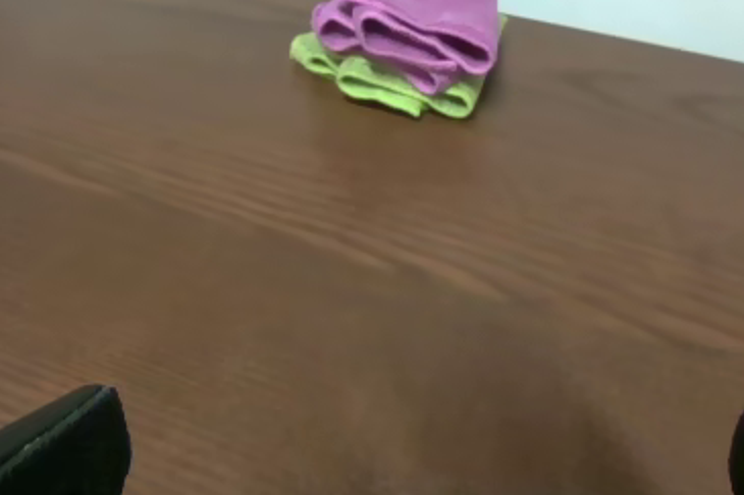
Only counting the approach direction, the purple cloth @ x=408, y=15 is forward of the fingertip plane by 36.7 cm.
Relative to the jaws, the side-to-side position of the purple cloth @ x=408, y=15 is 1.1 cm left.
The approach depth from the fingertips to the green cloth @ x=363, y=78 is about 36.4 cm.
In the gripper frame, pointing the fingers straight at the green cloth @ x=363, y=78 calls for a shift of 4.2 cm left and 5.7 cm down.
